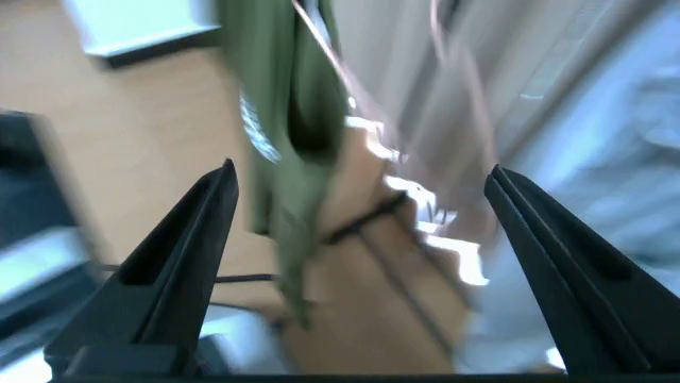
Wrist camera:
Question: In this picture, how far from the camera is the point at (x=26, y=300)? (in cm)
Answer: 33.7 centimeters

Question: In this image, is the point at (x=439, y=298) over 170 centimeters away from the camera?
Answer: Nope

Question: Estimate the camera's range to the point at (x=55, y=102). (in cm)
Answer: 141.7 centimeters

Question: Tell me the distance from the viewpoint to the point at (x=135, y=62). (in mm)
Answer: 1584 millimeters

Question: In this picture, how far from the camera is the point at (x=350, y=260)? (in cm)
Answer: 114.7 centimeters

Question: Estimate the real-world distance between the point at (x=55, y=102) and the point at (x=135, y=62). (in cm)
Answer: 36.6 centimeters

